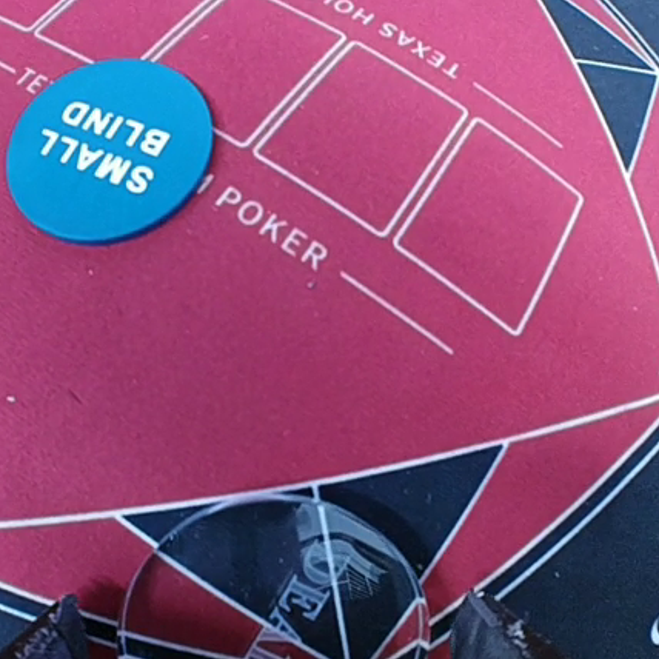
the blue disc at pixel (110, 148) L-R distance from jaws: Left by 0.036 m.
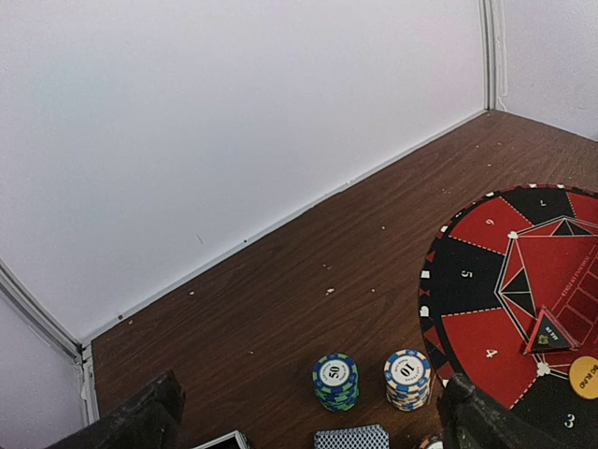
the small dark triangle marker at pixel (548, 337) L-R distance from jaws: Right by 0.258 m.
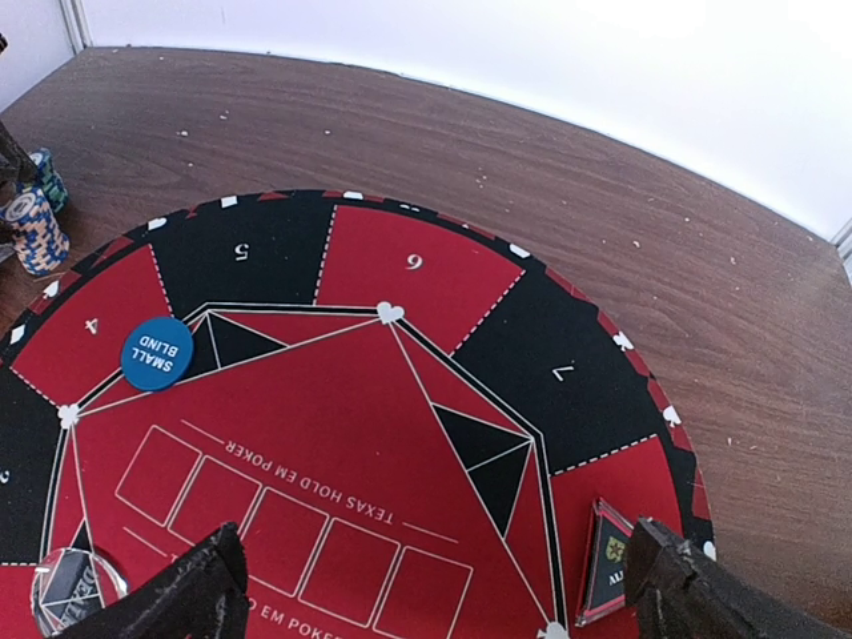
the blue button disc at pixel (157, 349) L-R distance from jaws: Left by 0.163 m.
